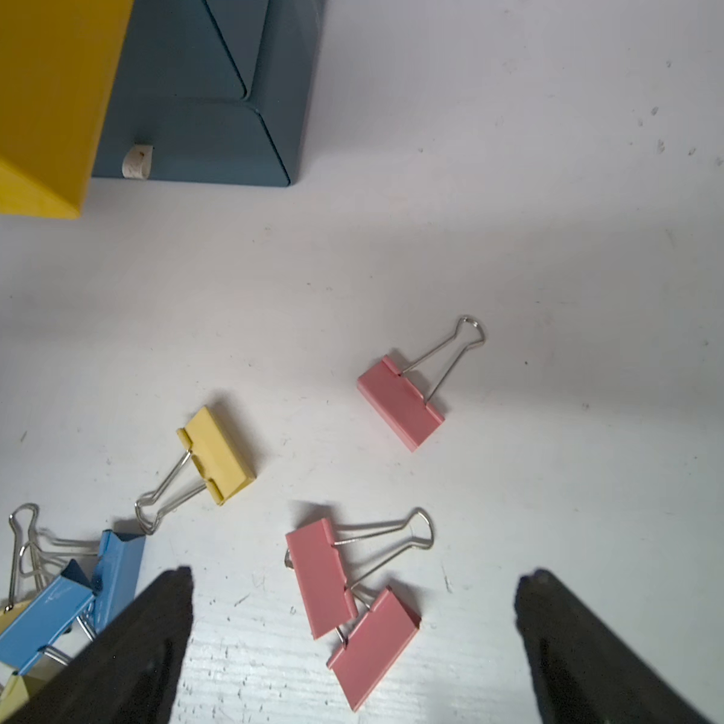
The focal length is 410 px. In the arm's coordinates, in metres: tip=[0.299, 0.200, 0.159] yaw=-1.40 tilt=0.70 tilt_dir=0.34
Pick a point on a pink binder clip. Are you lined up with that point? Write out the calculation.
Pink binder clip: pixel (408, 411)
Spot straight below the gripper: (390, 511)
Gap right in the picture: about 0.011 m
Gap up in the picture: about 0.054 m
Picture right, in the arm's axes = (cos(yaw), sin(yaw)) = (cos(-1.40), sin(-1.40)) = (0.170, -0.985)
Picture up, in the arm's axes = (-sin(yaw), cos(yaw)) = (0.985, 0.170)
Move = gap right * picture right + gap up * picture up = 0.011 * (0.170, -0.985) + 0.054 * (0.985, 0.170) = (0.055, -0.002) m
New position = tip + move = (0.299, 0.200) + (0.055, -0.002) = (0.354, 0.198) m
Distance to move = sqrt(0.055^2 + (-0.002)^2) = 0.055 m
Lined up (within 0.02 m)? 0.055 >= 0.02, so no
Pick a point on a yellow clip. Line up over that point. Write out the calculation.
Yellow clip: pixel (223, 469)
Spot straight below the gripper: (390, 511)
Gap right in the picture: about -0.099 m
Gap up in the picture: about 0.022 m
Picture right, in the arm's axes = (cos(yaw), sin(yaw)) = (cos(-1.40), sin(-1.40)) = (0.170, -0.985)
Picture up, in the arm's axes = (-sin(yaw), cos(yaw)) = (0.985, 0.170)
Move = gap right * picture right + gap up * picture up = -0.099 * (0.170, -0.985) + 0.022 * (0.985, 0.170) = (0.005, 0.101) m
New position = tip + move = (0.299, 0.200) + (0.005, 0.101) = (0.304, 0.301) m
Distance to move = sqrt(0.005^2 + 0.101^2) = 0.101 m
Lined up before the move (within 0.02 m)? 0.101 >= 0.02, so no
